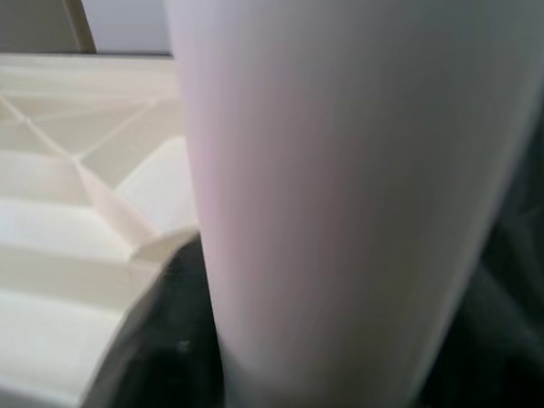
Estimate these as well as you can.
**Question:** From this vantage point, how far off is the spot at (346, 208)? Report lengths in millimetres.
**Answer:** About 50 millimetres

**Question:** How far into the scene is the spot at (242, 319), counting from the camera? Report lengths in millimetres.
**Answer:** About 56 millimetres

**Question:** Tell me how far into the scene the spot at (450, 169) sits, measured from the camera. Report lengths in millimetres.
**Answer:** About 49 millimetres

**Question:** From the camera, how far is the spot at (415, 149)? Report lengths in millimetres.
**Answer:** About 47 millimetres

